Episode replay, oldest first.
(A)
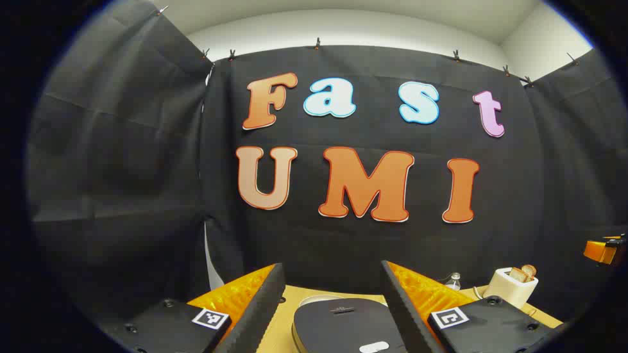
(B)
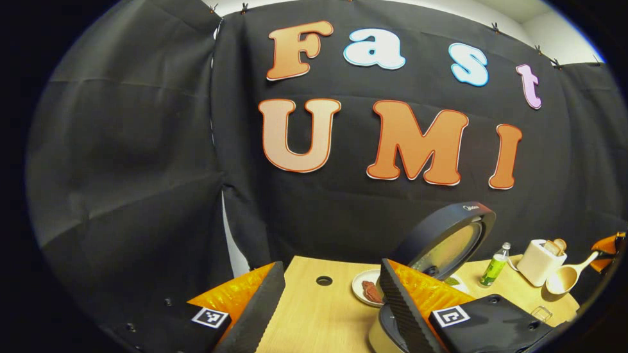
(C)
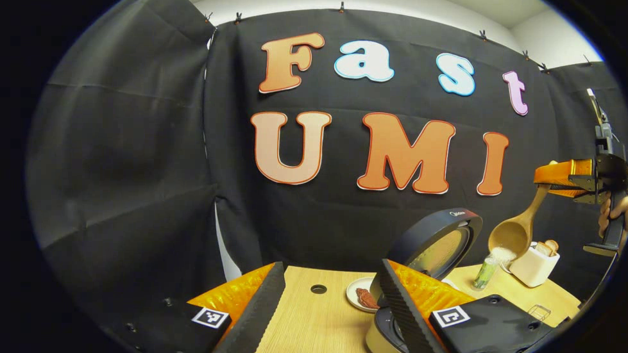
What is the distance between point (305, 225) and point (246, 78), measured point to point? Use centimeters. around 76.8 cm
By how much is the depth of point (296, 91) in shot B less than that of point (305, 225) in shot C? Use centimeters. 12.3 cm
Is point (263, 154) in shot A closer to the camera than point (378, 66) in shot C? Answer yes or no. no
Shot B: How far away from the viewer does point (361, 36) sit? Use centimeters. around 60.9 cm
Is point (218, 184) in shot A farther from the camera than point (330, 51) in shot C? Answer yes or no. yes
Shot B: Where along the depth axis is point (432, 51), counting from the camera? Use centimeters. around 55.7 cm
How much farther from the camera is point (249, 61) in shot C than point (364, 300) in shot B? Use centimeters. 23.2 cm
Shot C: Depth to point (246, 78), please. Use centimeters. around 76.4 cm
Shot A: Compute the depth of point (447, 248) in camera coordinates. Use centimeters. around 69.9 cm
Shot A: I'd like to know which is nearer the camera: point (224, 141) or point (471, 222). point (471, 222)
